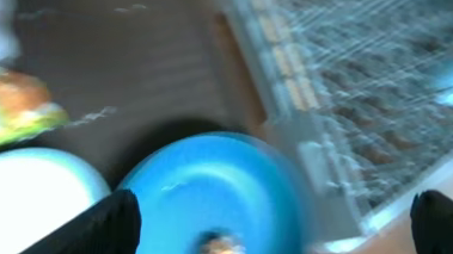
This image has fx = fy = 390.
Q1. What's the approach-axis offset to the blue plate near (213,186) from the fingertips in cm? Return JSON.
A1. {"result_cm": 24.5}

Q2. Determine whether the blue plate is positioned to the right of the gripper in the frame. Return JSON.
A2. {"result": false}

